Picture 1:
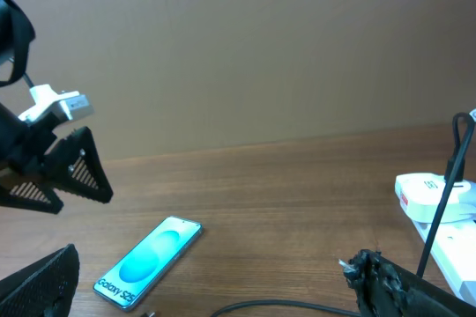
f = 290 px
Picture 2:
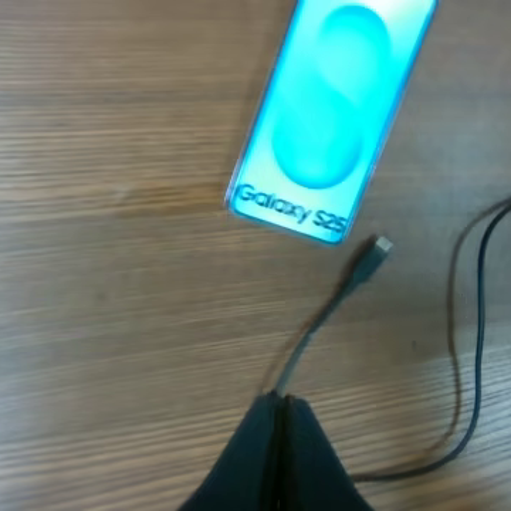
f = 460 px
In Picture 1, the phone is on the left.
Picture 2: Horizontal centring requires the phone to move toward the left.
